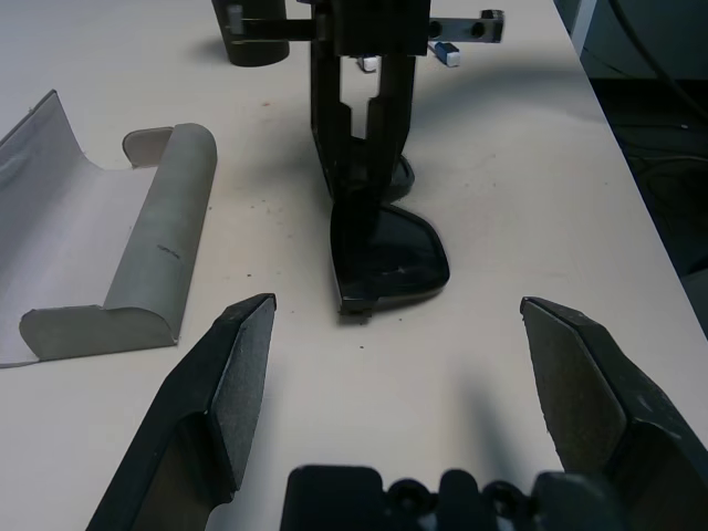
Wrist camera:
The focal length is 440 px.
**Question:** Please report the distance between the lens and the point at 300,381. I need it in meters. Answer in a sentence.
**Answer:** The picture puts the point at 300,381 at a depth of 0.155 metres.

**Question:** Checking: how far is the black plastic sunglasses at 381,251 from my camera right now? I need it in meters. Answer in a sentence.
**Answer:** The distance from the camera to the black plastic sunglasses at 381,251 is 0.187 metres.

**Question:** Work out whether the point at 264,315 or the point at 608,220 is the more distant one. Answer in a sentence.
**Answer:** Comparing the point at 608,220 and the point at 264,315, the more distant object is the point at 608,220.

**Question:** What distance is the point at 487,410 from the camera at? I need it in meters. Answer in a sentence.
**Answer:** Looking through the camera, the point at 487,410 is about 0.142 metres away.

